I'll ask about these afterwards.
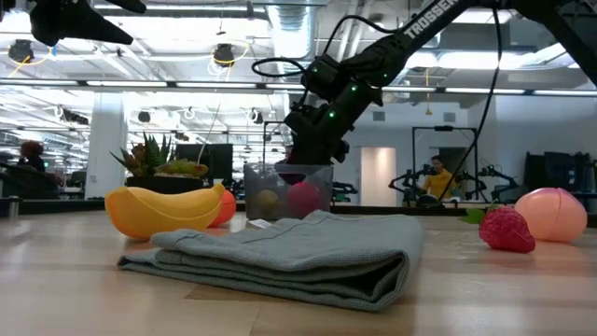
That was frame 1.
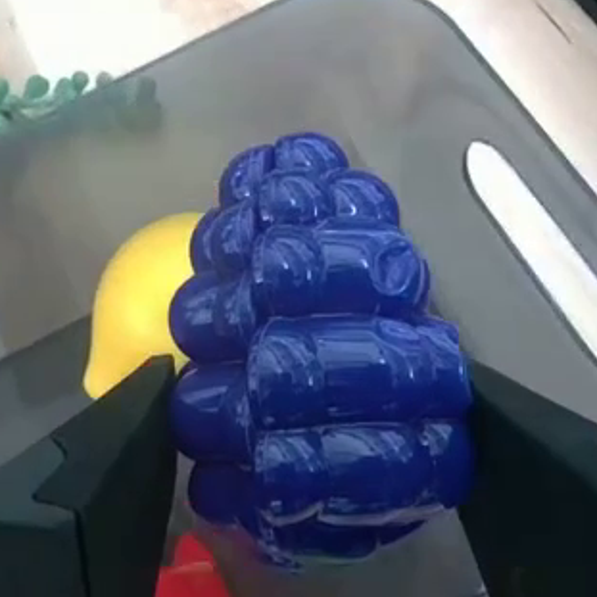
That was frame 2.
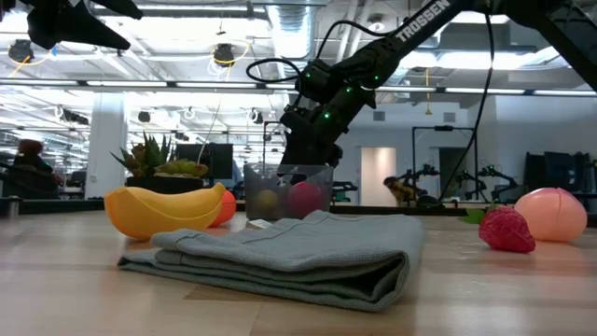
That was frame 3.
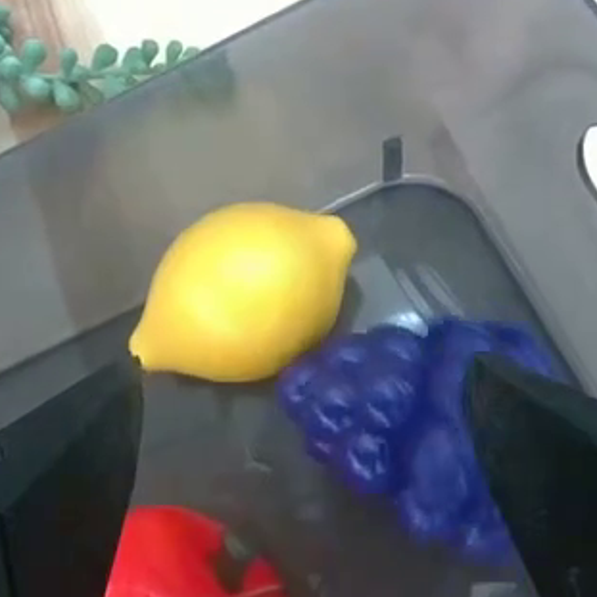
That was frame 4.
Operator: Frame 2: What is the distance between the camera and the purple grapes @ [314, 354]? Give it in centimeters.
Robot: 8 cm
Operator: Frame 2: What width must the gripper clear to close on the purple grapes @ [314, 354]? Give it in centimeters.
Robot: 4 cm
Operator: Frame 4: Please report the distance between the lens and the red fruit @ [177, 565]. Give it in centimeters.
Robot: 12 cm
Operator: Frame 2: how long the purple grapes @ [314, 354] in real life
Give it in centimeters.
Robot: 6 cm
